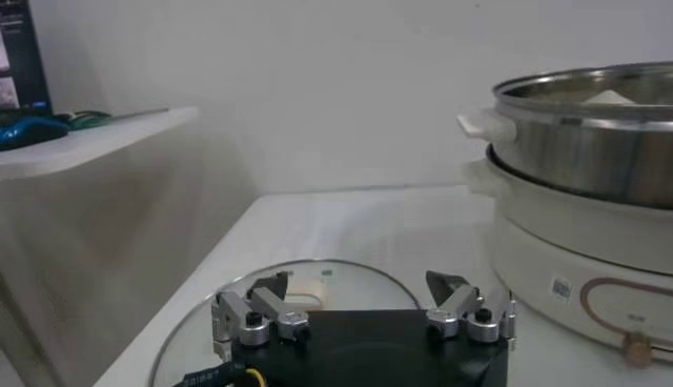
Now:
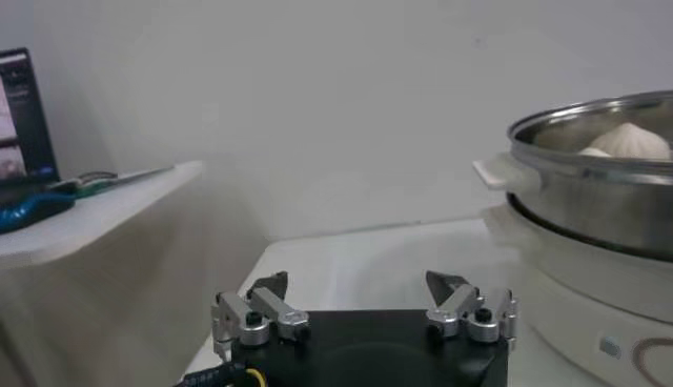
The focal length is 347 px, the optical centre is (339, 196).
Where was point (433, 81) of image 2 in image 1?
[431, 44]
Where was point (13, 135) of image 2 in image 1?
[6, 65]
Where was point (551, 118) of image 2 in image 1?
[536, 83]
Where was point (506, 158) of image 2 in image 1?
[489, 112]
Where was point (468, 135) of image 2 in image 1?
[460, 101]
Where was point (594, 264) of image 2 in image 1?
[556, 209]
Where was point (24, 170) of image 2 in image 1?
[17, 102]
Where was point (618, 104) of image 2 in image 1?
[601, 74]
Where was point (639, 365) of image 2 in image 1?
[586, 303]
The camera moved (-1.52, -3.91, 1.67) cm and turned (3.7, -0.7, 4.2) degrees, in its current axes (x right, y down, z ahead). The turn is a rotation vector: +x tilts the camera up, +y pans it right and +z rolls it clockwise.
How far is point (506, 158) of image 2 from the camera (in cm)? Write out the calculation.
Match in image 1: (489, 112)
Lens distortion: small
Without the rotation = (489, 112) rotated by (-3.7, 0.7, -4.2) degrees = (486, 124)
Disparity in y = 124 − 158 = -34 px
Pixels from centre = 124 − 196 = -72 px
Depth = (focal length × move down − pixels from centre × move ahead) ÷ disparity = (347 × (-3.91) − (-72) × 1.67) ÷ (-34) = (-1356.77 − (-120.24)) ÷ (-34) = -1236.53 ÷ (-34) = 36.4 cm
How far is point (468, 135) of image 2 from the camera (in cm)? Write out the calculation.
Match in image 1: (460, 101)
Lens distortion: small
Without the rotation = (460, 101) rotated by (-3.7, 0.7, -4.2) degrees = (456, 116)
Disparity in y = 116 − 135 = -19 px
Pixels from centre = 116 − 196 = -80 px
Depth = (focal length × move down − pixels from centre × move ahead) ÷ disparity = (347 × (-3.91) − (-80) × 1.67) ÷ (-19) = (-1356.77 − (-133.6)) ÷ (-19) = -1223.17 ÷ (-19) = 64.4 cm
